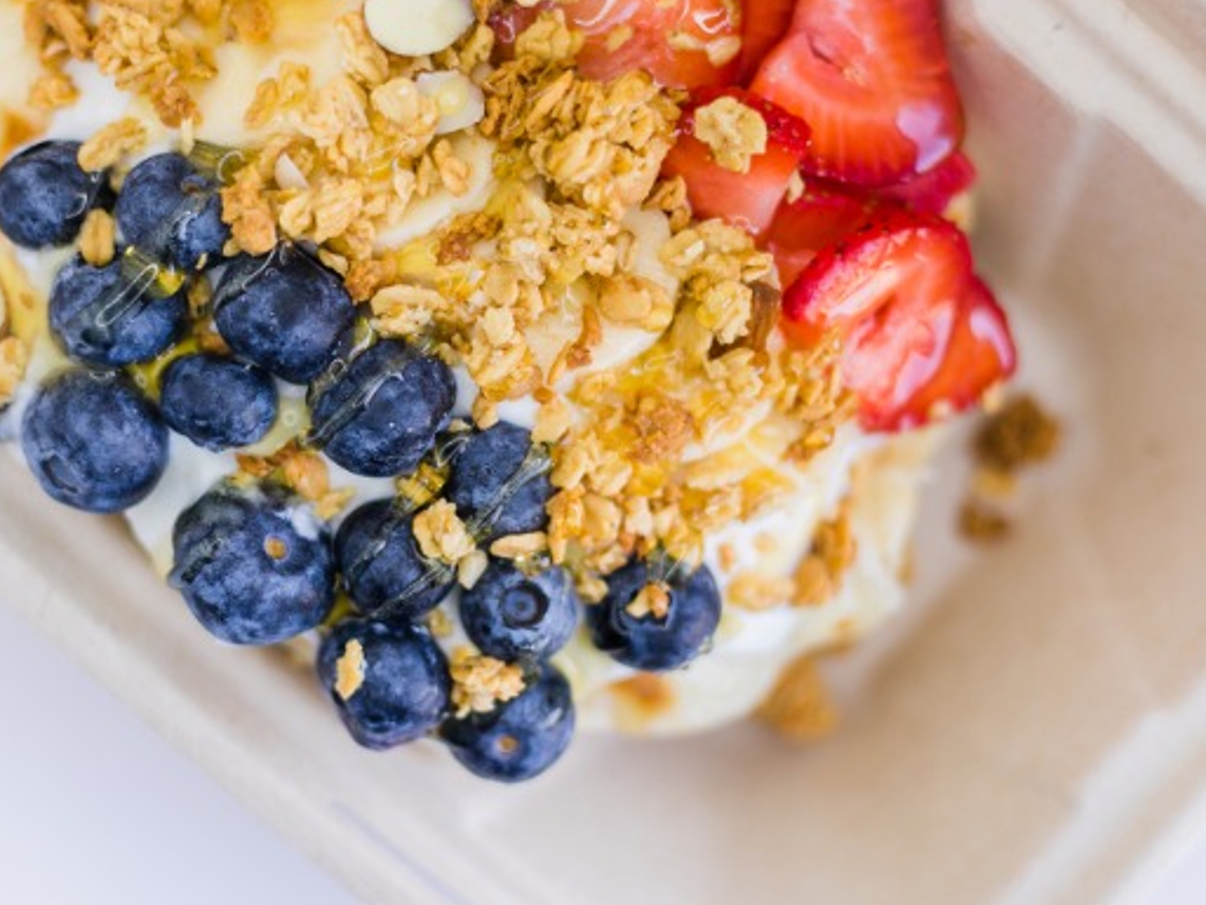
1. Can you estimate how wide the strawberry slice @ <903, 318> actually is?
21 millimetres
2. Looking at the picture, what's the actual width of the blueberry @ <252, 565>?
16 millimetres
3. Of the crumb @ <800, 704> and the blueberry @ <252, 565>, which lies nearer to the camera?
the blueberry
